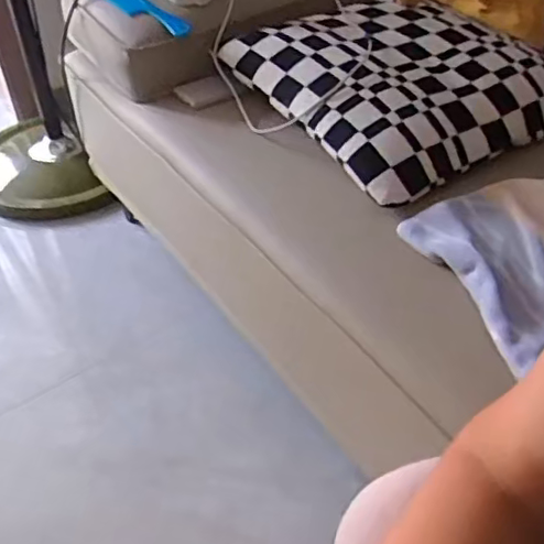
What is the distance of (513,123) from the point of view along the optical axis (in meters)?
0.83

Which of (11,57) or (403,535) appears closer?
(403,535)

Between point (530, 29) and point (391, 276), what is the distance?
0.56 meters

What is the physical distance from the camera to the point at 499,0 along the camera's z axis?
0.98 metres

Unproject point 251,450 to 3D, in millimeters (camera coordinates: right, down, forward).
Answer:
(-29, 271, 1019)

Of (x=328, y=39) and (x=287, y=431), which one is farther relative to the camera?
(x=287, y=431)

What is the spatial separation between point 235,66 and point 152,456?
1.980 ft

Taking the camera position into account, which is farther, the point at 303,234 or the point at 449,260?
the point at 303,234

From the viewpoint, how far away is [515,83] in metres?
0.85

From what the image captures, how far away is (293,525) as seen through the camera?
0.94 m

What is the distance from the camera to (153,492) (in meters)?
0.99

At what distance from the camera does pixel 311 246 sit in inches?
29.27

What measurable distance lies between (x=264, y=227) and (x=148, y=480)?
45.8 centimetres

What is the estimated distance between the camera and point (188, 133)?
3.037 feet

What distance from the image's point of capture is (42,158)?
1511 millimetres

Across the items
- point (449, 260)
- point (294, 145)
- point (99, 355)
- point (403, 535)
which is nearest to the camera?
point (403, 535)

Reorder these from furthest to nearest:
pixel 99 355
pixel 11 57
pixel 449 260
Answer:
pixel 11 57, pixel 99 355, pixel 449 260

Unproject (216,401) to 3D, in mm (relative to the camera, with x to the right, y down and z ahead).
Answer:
(-88, 206, 1071)

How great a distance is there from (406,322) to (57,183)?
1.08 metres

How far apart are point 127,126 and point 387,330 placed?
558 millimetres

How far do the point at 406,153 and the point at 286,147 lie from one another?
0.614ft

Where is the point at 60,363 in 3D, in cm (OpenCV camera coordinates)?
(-35.5, 15.1, 112.5)

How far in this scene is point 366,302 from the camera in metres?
0.68
